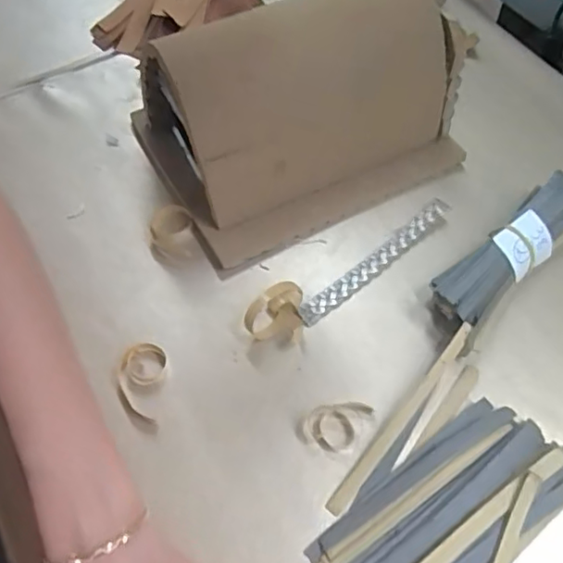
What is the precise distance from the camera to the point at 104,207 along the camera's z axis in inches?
16.70

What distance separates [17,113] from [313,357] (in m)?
0.313

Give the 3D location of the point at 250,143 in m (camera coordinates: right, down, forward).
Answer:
(-0.020, -0.089, 0.375)

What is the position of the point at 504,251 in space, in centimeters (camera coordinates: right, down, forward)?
(14.3, -2.0, 38.6)

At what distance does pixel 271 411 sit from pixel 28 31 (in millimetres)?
423

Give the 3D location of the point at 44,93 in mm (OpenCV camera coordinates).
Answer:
(-198, -157, 479)

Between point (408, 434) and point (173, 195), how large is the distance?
227 mm

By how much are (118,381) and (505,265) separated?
0.253 m

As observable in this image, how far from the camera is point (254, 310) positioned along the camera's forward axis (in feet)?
1.234

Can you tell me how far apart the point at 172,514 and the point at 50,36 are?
43.2 centimetres

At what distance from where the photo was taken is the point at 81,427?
0.970 ft

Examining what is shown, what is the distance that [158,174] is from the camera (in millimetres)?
439

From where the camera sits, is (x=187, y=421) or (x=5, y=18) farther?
(x=5, y=18)

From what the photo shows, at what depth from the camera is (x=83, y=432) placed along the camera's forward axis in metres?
0.295

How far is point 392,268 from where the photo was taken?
1.343 ft

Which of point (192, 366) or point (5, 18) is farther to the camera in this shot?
point (5, 18)

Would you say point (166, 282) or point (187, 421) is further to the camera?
point (166, 282)

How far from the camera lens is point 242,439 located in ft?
1.152

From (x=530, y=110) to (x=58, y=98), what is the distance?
1.291ft

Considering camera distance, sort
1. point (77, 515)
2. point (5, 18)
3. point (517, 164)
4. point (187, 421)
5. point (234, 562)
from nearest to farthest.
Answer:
point (77, 515), point (234, 562), point (187, 421), point (517, 164), point (5, 18)

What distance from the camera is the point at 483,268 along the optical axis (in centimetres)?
37.7

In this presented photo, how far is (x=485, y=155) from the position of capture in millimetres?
472

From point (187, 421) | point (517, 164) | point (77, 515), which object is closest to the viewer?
point (77, 515)
